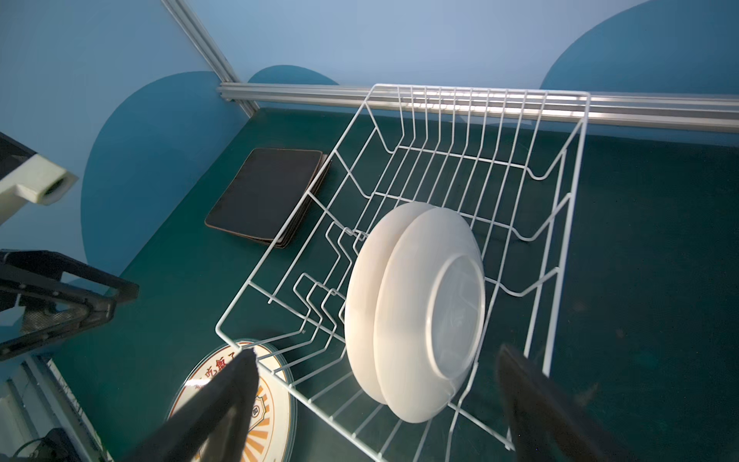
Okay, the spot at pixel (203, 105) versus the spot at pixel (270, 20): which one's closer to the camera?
The spot at pixel (270, 20)
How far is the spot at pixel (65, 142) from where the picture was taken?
About 51.5 cm
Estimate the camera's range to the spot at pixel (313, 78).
About 63.7 cm
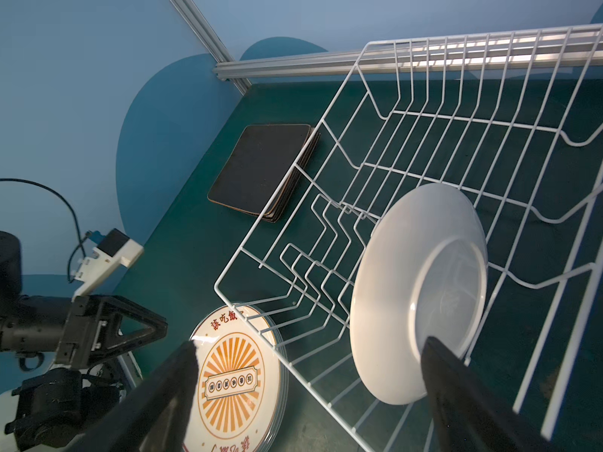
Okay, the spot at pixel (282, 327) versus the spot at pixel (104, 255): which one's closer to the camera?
The spot at pixel (104, 255)
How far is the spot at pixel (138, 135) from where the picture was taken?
About 65.9 cm
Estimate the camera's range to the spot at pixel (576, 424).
About 24.2 cm
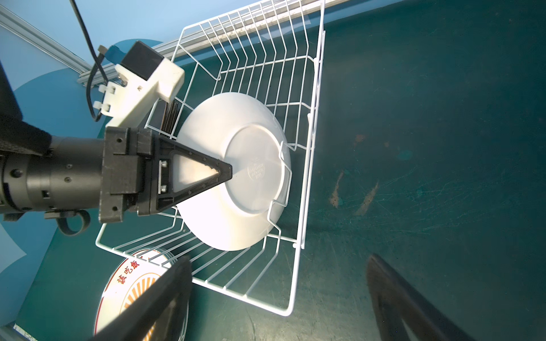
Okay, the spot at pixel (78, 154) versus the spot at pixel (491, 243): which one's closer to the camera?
The spot at pixel (78, 154)
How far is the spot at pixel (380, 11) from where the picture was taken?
About 39.5 cm
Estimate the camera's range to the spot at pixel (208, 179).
About 19.3 cm
